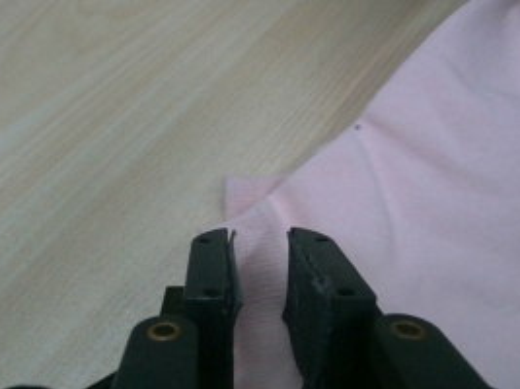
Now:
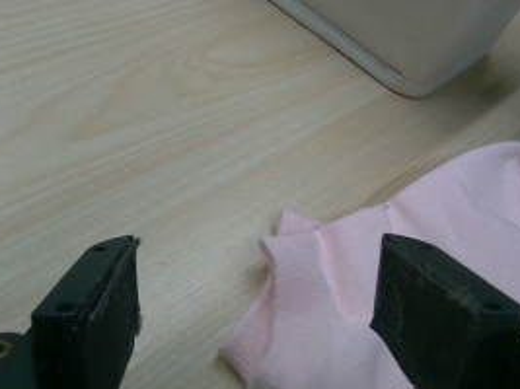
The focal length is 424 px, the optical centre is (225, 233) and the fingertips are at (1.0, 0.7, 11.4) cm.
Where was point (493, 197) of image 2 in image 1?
[497, 68]
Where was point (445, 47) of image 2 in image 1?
out of view
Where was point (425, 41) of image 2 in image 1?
out of view
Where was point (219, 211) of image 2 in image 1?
[148, 186]
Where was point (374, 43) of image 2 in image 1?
out of view
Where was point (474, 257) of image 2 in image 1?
[486, 163]
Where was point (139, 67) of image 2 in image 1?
[24, 32]
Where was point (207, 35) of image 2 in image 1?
out of view
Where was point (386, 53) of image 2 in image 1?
out of view
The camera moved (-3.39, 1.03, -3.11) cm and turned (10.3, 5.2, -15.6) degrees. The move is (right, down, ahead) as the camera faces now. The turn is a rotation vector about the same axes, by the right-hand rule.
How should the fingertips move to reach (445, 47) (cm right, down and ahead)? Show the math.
Match in image 1: out of view, so can't triangulate
Estimated depth: about 21.2 cm
Right of the camera = (x - centre x) * depth / focal length = (445 - 225) * 21.2 / 424 = 11.0 cm
Down from the camera = (y - centre y) * depth / focal length = (47 - 233) * 21.2 / 424 = -9.3 cm
From the fingertips = (right, down, depth) - fingertips = (11.0, -9.3, 21.2) - (1.0, 0.7, 11.4) = (10.0, -10.0, 9.8) cm
If I closed now, would that point be between the fingertips? no
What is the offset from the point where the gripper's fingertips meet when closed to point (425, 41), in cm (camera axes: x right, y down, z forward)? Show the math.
Match in image 1: out of view, so can't triangulate
Estimated depth: about 21.0 cm
Right of the camera = (x - centre x) * depth / focal length = (425 - 225) * 21.0 / 424 = 9.9 cm
Down from the camera = (y - centre y) * depth / focal length = (41 - 233) * 21.0 / 424 = -9.5 cm
From the fingertips = (right, down, depth) - fingertips = (9.9, -9.5, 21.0) - (1.0, 0.7, 11.4) = (8.9, -10.2, 9.6) cm
If I closed now, would that point be between the fingertips? no
